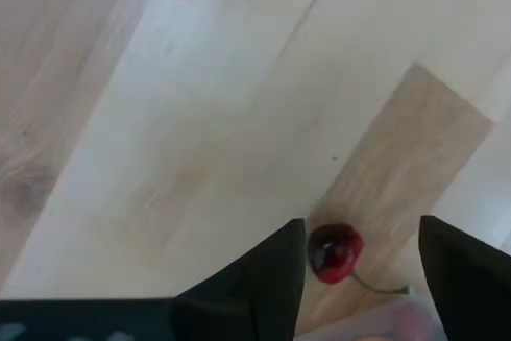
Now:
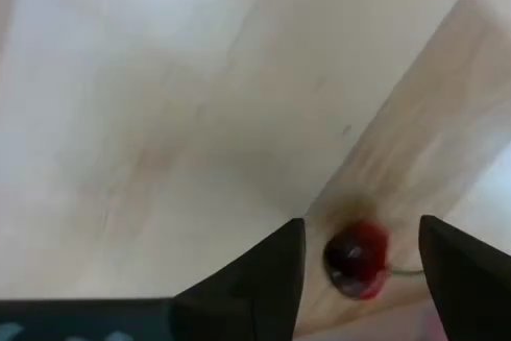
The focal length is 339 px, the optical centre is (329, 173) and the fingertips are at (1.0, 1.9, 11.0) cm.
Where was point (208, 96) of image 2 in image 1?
[233, 129]
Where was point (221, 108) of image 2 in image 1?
[242, 139]
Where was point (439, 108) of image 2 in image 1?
[402, 144]
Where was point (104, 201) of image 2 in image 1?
[146, 210]
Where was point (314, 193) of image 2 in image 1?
[309, 208]
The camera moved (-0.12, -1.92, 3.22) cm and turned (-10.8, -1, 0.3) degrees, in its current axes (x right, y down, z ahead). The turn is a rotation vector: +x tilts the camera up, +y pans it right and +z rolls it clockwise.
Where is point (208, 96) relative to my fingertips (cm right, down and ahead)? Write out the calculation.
Same point in image 1: (233, 129)
Lens distortion: small
With the camera's turn undone = (233, 129) rotated by (10.8, 1, -0.3) degrees = (235, 62)
Parallax in y = 62 - 96 = -34 px
Pixels from centre = 62 - 173 = -111 px
Depth = (focal length · move down - pixels from centre · move ahead) / parallax = (339 · (-1.92) - (-111) · 3.22) / (-34) = (-650.88 - (-357.42)) / (-34) = -293.46 / (-34) = 8.6 cm
Right of the camera = (x - centre x) · depth / focal length = (208 - 329) · 8.6 / 339 = -3.1 cm
Down from the camera = (y - centre y) · depth / focal length = (96 - 173) · 8.6 / 339 = -2.0 cm
Offset = (right, down, depth) - fingertips = (-3.1, -2.0, 8.6) - (1.0, 1.9, 11.0) = (-4.1, -3.9, -2.4) cm
Between the fingers? no
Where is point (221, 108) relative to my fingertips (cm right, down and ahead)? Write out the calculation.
Same point in image 1: (242, 139)
Lens distortion: small
With the camera's turn undone = (242, 139) rotated by (10.8, 1, -0.3) degrees = (245, 73)
Parallax in y = 73 - 108 = -35 px
Pixels from centre = 73 - 173 = -100 px
Depth = (focal length · move down - pixels from centre · move ahead) / parallax = (339 · (-1.92) - (-100) · 3.22) / (-35) = (-650.88 - (-322)) / (-35) = -328.88 / (-35) = 9.4 cm
Right of the camera = (x - centre x) · depth / focal length = (221 - 329) · 9.4 / 339 = -3.0 cm
Down from the camera = (y - centre y) · depth / focal length = (108 - 173) · 9.4 / 339 = -1.8 cm
Offset = (right, down, depth) - fingertips = (-3.0, -1.8, 9.4) - (1.0, 1.9, 11.0) = (-4.0, -3.7, -1.6) cm
Between the fingers? no
